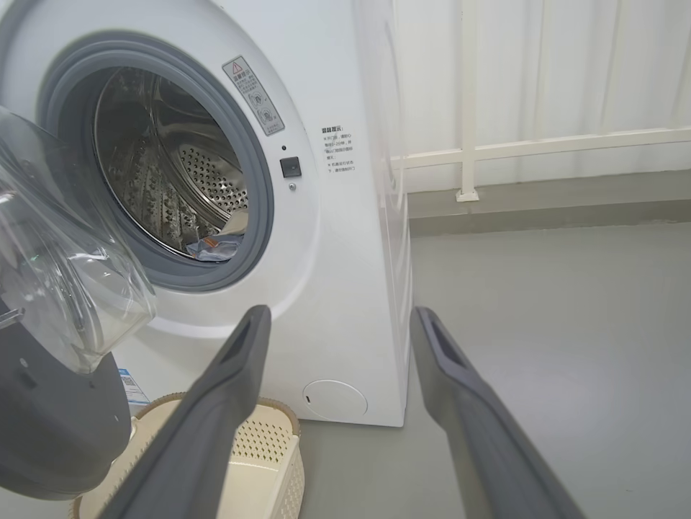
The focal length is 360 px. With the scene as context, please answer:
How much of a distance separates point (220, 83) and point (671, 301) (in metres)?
0.93

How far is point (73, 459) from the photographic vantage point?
223 mm

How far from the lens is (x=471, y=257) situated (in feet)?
3.36

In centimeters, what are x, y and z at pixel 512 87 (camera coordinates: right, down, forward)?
(47.5, -48.7, 101.2)

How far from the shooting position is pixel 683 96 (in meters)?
0.95

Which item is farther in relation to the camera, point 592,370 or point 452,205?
point 452,205

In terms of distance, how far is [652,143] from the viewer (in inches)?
39.76

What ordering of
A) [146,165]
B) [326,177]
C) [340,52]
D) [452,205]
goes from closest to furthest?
1. [340,52]
2. [326,177]
3. [146,165]
4. [452,205]

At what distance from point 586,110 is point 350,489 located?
1.14 m

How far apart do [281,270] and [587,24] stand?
3.414 ft

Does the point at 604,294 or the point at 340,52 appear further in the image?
the point at 604,294

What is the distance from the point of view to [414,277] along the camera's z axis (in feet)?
3.23

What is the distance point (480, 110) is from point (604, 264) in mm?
538

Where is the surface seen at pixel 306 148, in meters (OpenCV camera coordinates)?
(-0.041, -0.119, 0.380)

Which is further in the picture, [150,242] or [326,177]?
[150,242]

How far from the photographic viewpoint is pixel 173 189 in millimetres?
726

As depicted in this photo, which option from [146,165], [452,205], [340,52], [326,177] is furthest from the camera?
[452,205]

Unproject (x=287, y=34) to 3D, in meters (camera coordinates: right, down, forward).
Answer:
(-0.052, -0.203, 0.314)

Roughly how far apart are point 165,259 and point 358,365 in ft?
1.14

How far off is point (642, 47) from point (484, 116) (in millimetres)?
414

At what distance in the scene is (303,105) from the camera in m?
0.34

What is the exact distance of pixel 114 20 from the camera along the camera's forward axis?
1.127ft

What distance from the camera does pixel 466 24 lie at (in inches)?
36.00
